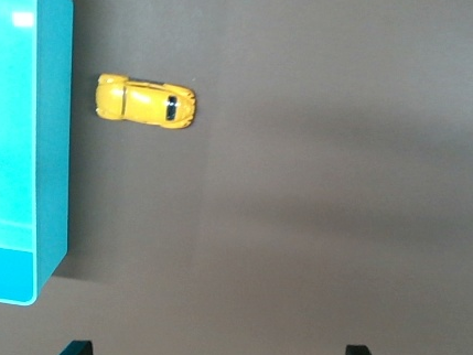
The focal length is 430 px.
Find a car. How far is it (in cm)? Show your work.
Position in the image: (146, 103)
Edge pixels: (95, 94), (195, 109)
Size in the image = √((195 − 95)² + (109 − 94)²) = 101 px
Physical size ≈ 10.7 cm
Distance = focal length × physical size / size in the image = 430 × 10.7 / 101 = 45.6 cm
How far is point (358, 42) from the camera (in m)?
0.449
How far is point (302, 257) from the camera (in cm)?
52.3
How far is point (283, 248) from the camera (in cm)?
52.0
